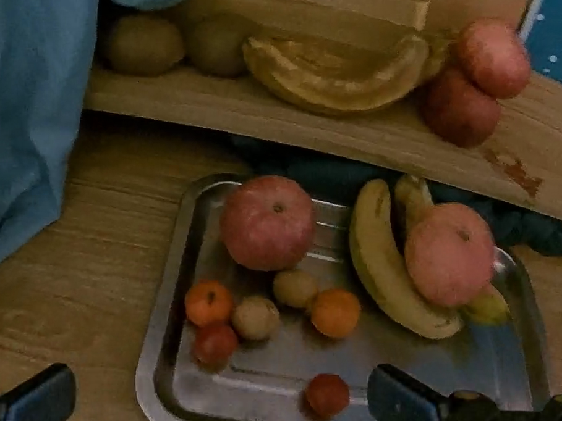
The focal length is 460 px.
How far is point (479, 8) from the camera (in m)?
0.31
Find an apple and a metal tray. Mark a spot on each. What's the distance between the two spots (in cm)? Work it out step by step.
Apple: pixel (268, 218), depth ≈ 27.9 cm
Metal tray: pixel (247, 407), depth ≈ 26.2 cm
Offset across the image ≈ 11.4 cm
Depth offset = 27.9 − 26.2 = 1.7 cm
Total distance = √(offset across the image² + depth offset²) = √(11.4² + 1.7²) = 11.5 cm
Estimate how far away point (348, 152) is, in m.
0.33
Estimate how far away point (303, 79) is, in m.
0.32
